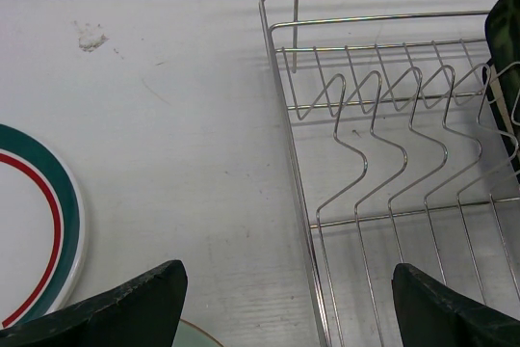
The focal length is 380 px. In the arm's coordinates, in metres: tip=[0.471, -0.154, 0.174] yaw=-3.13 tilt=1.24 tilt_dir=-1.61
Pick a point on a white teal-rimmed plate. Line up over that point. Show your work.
White teal-rimmed plate: pixel (41, 202)
Spot straight below the gripper: (269, 318)
Error right in the image ≈ -0.180 m
Error up in the image ≈ 0.082 m
Image right, in the arm's axes = (cos(yaw), sin(yaw)) = (cos(-3.13), sin(-3.13)) = (-1.000, -0.012)
Image up, in the arm's axes = (-sin(yaw), cos(yaw)) = (0.012, -1.000)
Move = error right · image right + error up · image up = -0.180 · (-1.000, -0.012) + 0.082 · (0.012, -1.000) = (0.181, -0.080) m
Goal = tip + move = (0.471, -0.154) + (0.181, -0.080) = (0.652, -0.234) m
Distance to move = √(0.181² + (-0.080)²) = 0.198 m
Lined up before moving (within 0.02 m)? 0.198 ≥ 0.02, so no
